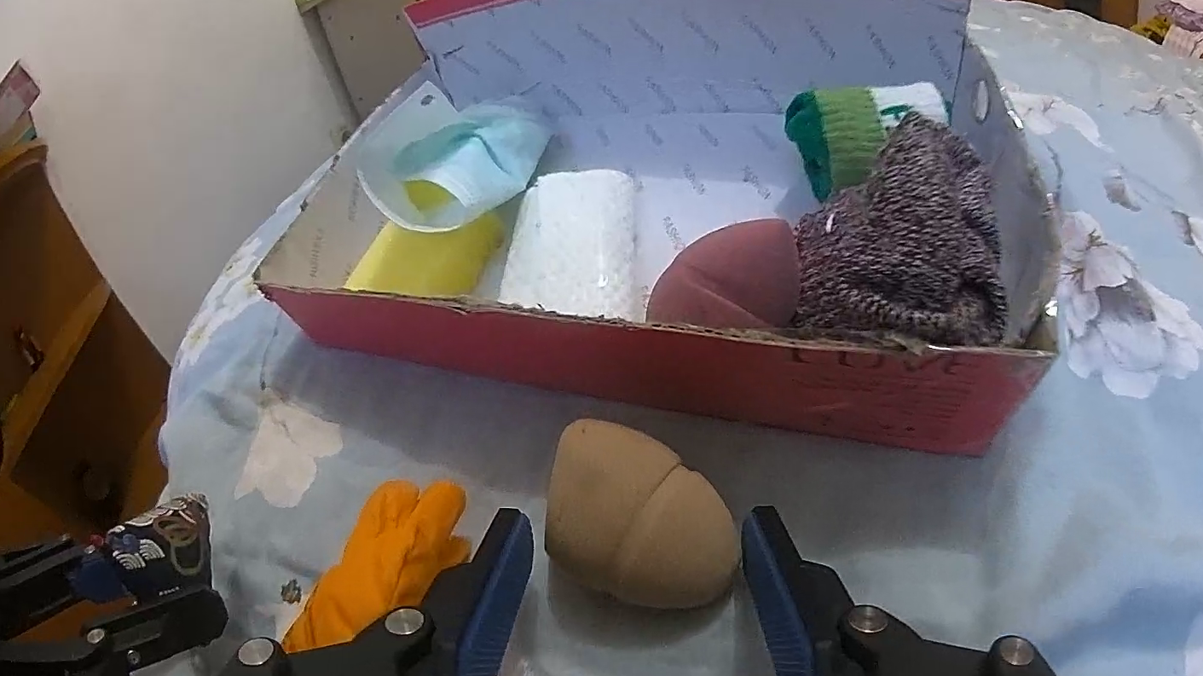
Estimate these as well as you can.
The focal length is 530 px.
Any idea how wide the tan egg-shaped sponge at pixel x=636, y=526 is (metres)?

approx. 0.047 m

How far away from the viewer does the box at pixel x=664, y=60 sit (metres)?

approx. 0.219 m

Give me the range from the camera to the tan egg-shaped sponge at pixel x=636, y=526. I need it in metres.

approx. 0.111 m

